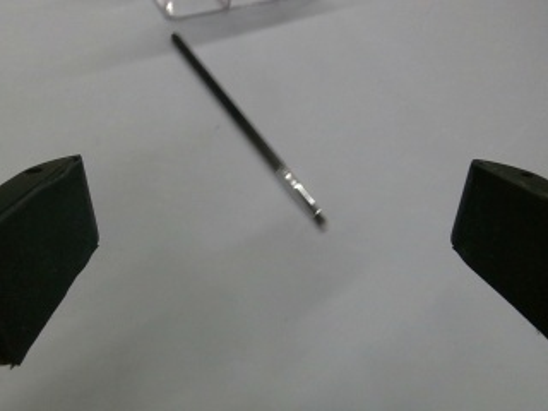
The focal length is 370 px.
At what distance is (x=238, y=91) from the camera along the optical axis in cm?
21.5

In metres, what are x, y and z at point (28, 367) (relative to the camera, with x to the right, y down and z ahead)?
(-0.086, 0.057, 0.125)

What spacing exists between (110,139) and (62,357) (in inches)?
3.98

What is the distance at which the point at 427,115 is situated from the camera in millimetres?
238

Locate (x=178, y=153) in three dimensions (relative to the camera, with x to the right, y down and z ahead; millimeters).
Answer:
(-48, -26, 184)

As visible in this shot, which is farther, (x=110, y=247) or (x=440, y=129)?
(x=440, y=129)

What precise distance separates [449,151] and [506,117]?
0.206 ft

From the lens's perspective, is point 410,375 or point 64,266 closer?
point 64,266

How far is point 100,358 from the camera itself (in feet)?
0.430

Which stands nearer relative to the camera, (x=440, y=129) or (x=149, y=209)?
(x=149, y=209)

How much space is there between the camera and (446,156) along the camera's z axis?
0.731 feet

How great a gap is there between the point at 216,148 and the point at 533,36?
0.958 ft

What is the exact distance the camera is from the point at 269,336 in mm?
149

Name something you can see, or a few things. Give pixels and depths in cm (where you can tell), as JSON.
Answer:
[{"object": "pen", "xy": [247, 129], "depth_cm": 20.1}, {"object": "tray", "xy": [196, 7]}]

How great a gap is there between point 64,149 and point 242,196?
3.46 inches

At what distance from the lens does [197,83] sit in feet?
0.696

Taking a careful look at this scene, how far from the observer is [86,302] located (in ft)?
0.458

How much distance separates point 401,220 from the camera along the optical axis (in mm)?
193
